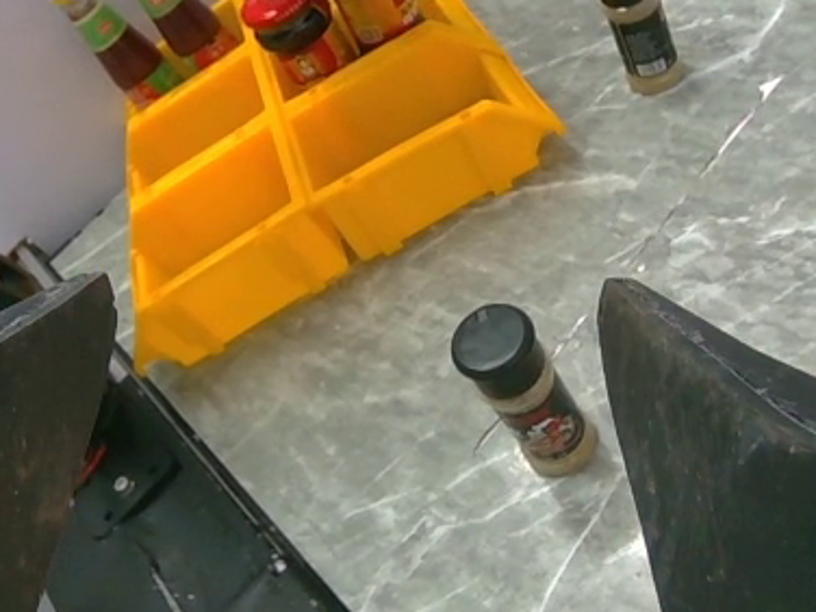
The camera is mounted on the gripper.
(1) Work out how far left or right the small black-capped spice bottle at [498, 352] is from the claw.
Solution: Just about 58 millimeters to the right.
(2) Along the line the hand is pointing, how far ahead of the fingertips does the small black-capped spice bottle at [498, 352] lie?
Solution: Approx. 111 millimeters.
